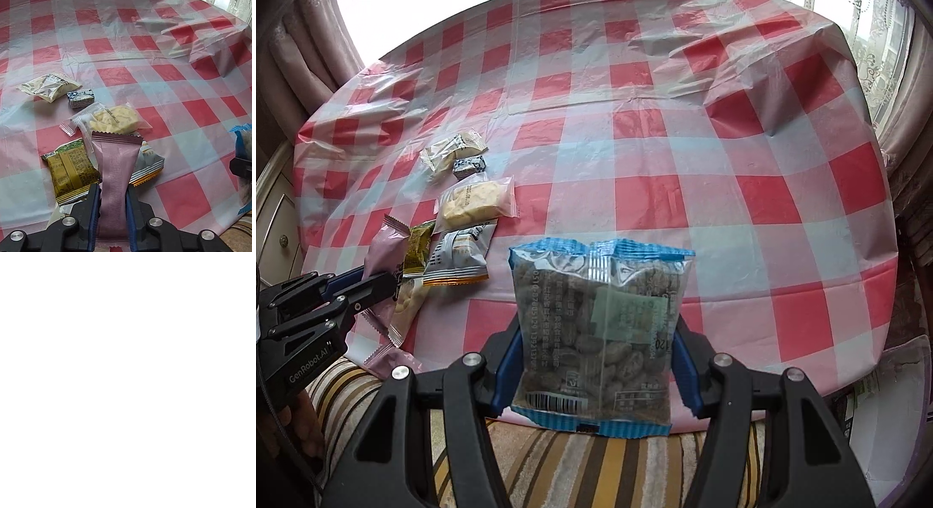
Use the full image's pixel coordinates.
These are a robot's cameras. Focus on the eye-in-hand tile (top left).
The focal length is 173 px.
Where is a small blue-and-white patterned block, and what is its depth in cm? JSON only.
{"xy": [81, 98], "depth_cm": 22.0}
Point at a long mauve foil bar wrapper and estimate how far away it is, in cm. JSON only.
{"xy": [115, 172], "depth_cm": 11.0}
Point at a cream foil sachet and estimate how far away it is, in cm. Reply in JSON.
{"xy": [47, 88], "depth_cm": 22.0}
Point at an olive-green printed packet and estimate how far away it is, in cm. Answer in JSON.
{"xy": [72, 172], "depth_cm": 15.7}
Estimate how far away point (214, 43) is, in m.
0.296
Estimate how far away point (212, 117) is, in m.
0.251
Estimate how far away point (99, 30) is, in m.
0.338
